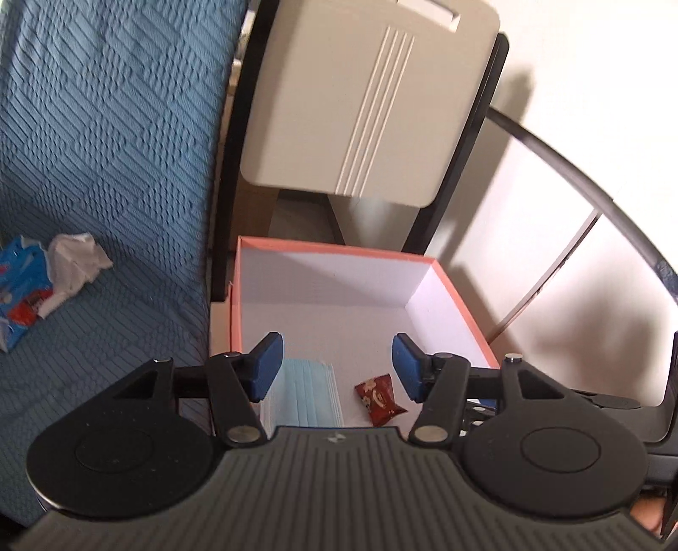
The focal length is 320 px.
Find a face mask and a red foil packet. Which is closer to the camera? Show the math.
Face mask: at (302, 396), depth ≈ 33.2 cm
Red foil packet: at (375, 393), depth ≈ 37.6 cm
Compare the depths: 33.2 < 37.6
Closer: face mask
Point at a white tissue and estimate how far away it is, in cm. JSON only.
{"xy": [76, 259], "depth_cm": 33.2}
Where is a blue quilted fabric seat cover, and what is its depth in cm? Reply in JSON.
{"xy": [114, 90], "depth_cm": 24.1}
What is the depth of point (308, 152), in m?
0.362
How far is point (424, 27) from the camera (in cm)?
29.5
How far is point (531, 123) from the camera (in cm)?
43.6
